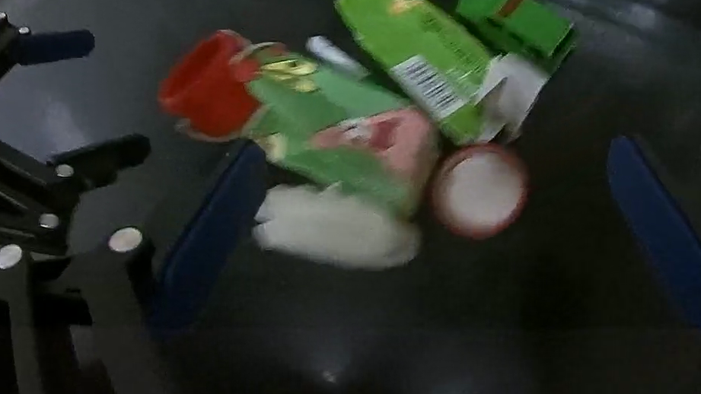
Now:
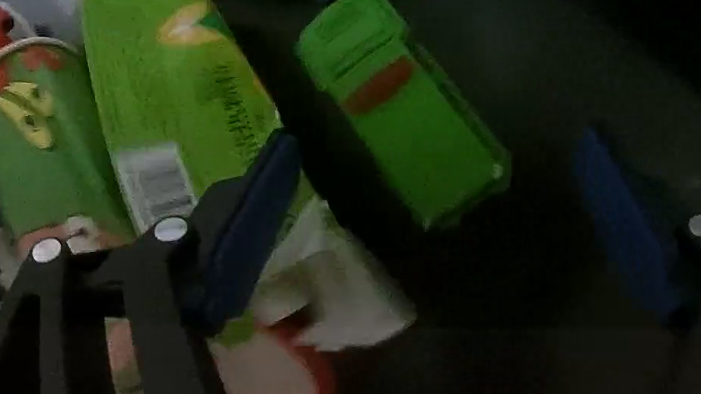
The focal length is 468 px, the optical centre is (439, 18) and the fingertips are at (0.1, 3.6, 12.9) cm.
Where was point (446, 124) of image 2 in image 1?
[545, 13]
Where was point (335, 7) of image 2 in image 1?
out of view
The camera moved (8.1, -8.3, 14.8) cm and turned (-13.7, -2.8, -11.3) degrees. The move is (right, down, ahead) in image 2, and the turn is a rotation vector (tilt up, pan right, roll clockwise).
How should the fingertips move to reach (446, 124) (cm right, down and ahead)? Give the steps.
Same point in image 1: (545, 13)
Lens distortion: small
With the camera's turn undone = (545, 13) rotated by (13.7, 2.8, 11.3) degrees = (583, -77)
Parallax in y = -77 - 124 = -201 px
Pixels from centre = -77 - 18 = -95 px
Depth = (focal length × move down - pixels from centre × move ahead) / parallax = (468 × (-8.3) - (-95) × 14.8) / (-201) = (-3884.4 - (-1406)) / (-201) = -2478.4 / (-201) = 12.3 cm
Right of the camera = (x - centre x) × depth / focal length = (446 - 439) × 12.3 / 468 = 0.2 cm
Down from the camera = (y - centre y) × depth / focal length = (124 - 18) × 12.3 / 468 = 2.8 cm
From the fingertips = (right, down, depth) - fingertips = (0.2, 2.8, 12.3) - (0.1, 3.6, 12.9) = (0.1, -0.8, -0.6) cm
Would the fingertips close on that exact spot? yes
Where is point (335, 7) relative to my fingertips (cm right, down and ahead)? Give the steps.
Same point in image 1: out of view, so can't triangulate
Estimated depth ≈ 13.7 cm
Right of the camera = (x - centre x) × depth / focal length = (335 - 439) × 13.7 / 468 = -3.0 cm
Down from the camera = (y - centre y) × depth / focal length = (7 - 18) × 13.7 / 468 = -0.3 cm
From the fingertips = (right, down, depth) - fingertips = (-3.0, -0.3, 13.7) - (0.1, 3.6, 12.9) = (-3.1, -3.9, 0.8) cm
Would the fingertips close on that exact spot? no
